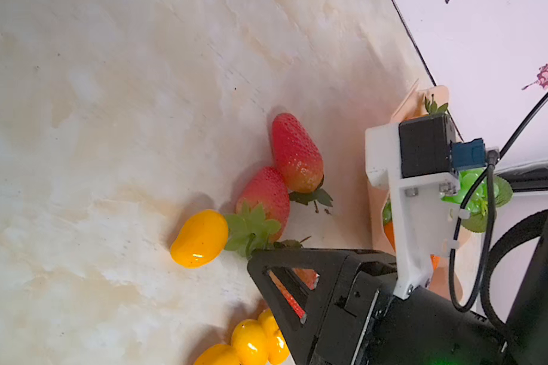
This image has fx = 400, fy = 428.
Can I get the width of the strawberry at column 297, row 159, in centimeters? 3.6 centimeters wide.
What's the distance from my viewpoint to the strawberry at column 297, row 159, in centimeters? 30.3 centimeters.
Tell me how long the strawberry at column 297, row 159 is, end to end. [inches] I make the strawberry at column 297, row 159 about 2.8 inches.
